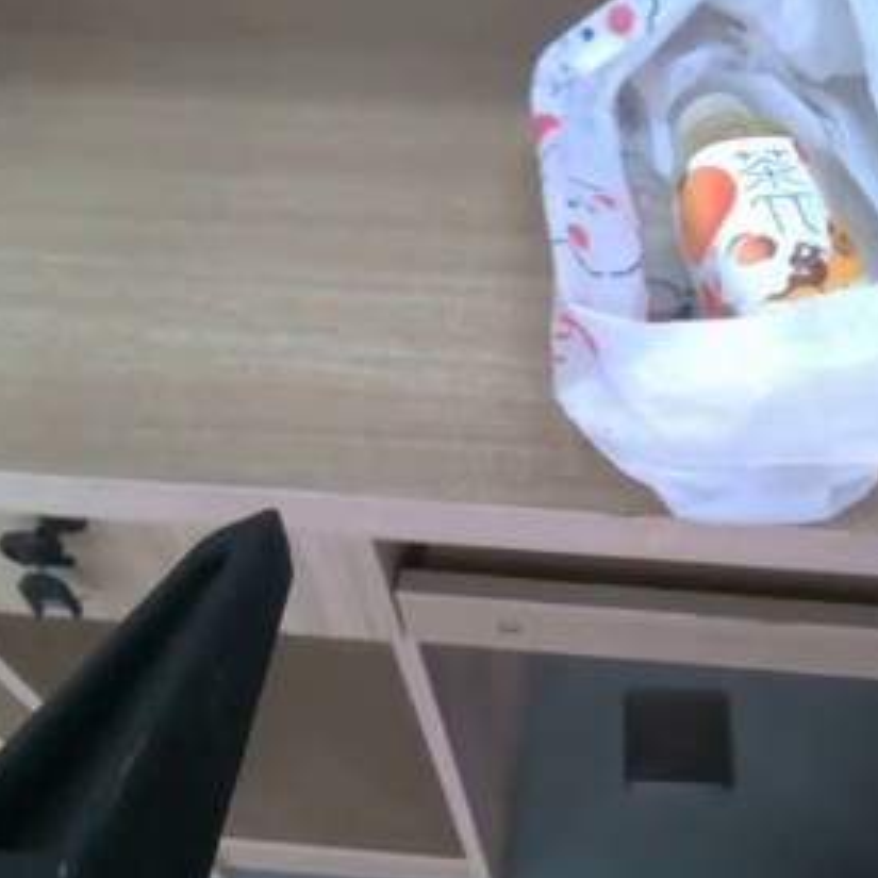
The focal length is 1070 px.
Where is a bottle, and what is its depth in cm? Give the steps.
Position in the image: (767, 244)
Endpoints: (681, 220), (818, 177)
Apparent size = √((818 − 681)² + (220 − 177)²) = 144 px
True size ≈ 5.9 cm
Distance = focal length × true size ÷ apparent size = 1070 × 5.9 ÷ 144 = 43.8 cm
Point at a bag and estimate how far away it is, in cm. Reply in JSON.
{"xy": [755, 410], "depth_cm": 37.0}
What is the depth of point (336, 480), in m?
0.43
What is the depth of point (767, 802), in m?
1.09
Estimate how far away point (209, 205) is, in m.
0.52
